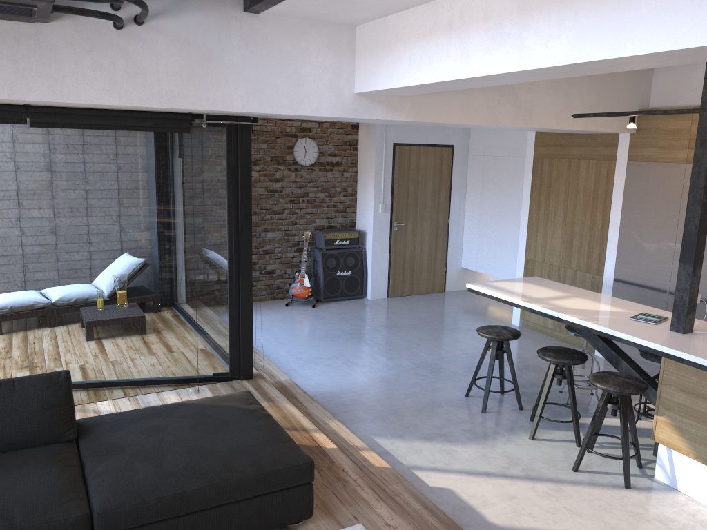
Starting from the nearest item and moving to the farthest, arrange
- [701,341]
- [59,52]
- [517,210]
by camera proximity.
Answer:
[59,52] → [701,341] → [517,210]

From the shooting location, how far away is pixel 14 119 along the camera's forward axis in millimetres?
3779

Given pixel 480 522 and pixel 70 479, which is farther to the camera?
pixel 480 522

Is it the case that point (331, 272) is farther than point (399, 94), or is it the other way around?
point (331, 272)

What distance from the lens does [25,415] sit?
2.97 m

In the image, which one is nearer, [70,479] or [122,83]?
[70,479]

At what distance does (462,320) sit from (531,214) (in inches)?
59.9

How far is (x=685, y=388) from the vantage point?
12.0ft

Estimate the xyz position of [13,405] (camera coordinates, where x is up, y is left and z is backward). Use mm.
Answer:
(-633, 1641, -2955)

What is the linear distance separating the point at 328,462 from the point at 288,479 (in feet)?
2.51

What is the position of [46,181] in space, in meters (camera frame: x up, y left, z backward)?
(0.66, 2.18, -4.35)

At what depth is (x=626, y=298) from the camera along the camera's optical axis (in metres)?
6.00

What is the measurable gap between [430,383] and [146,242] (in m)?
2.70

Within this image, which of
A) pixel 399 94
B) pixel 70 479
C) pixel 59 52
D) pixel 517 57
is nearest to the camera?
pixel 70 479

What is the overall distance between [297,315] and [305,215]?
4.85 feet

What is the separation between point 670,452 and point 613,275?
2591 mm

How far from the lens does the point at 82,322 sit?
15.1 ft

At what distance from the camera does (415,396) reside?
5173 millimetres

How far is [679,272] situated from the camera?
3992 mm

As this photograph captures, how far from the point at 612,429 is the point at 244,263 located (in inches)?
121

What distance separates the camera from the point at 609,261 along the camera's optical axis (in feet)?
20.2

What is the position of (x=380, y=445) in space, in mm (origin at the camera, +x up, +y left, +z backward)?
(-1203, -192, -4304)

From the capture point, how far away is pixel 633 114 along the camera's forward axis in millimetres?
4210
